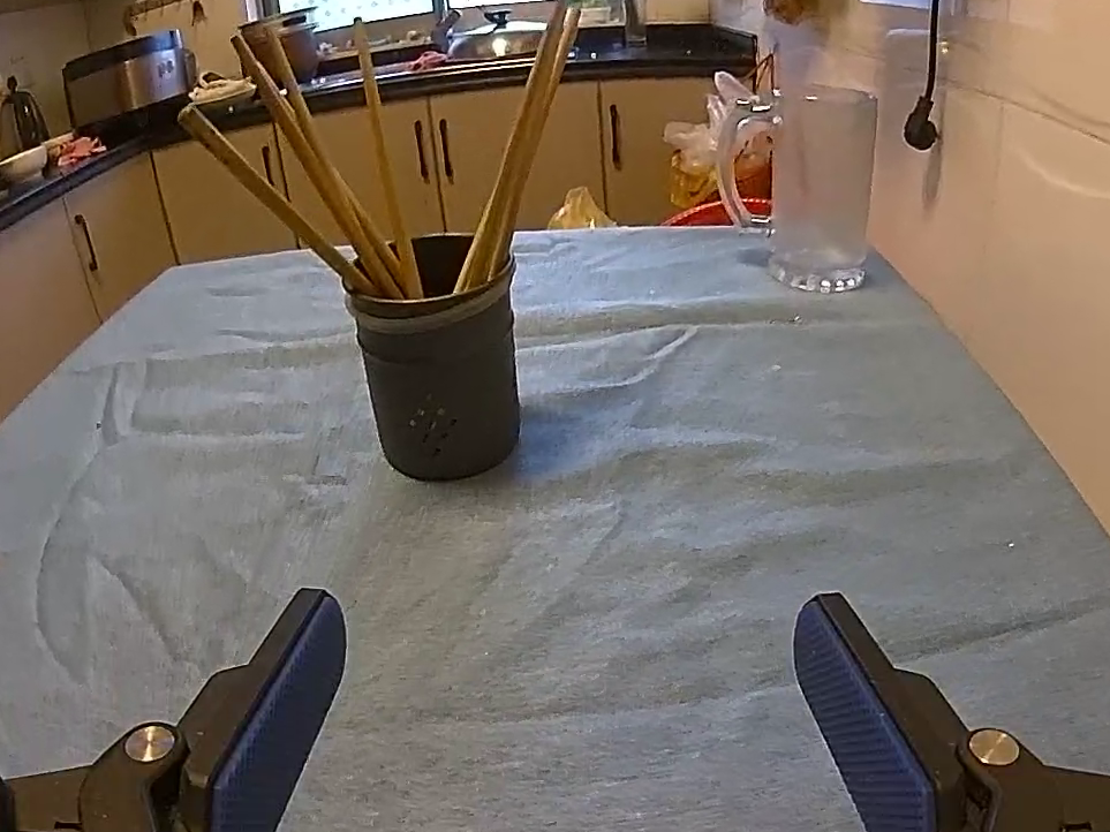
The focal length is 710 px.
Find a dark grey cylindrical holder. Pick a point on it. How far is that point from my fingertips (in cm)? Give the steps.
Where the fingertips would meet: at (573, 603), depth ≈ 12.9 cm
Dark grey cylindrical holder: at (437, 360), depth ≈ 30.9 cm
Ahead = object depth - fingertip depth = 30.9 - 12.9 = 18.0 cm
Right of the fingertips ≈ -5.8 cm
Down from the fingertips ≈ -5.8 cm
Distance = √(ahead² + right² + down²) = √(18.0² + (-5.8)² + (-5.8)²) = 19.8 cm
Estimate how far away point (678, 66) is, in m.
1.36
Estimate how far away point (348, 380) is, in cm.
43.5
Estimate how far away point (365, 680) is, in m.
0.24
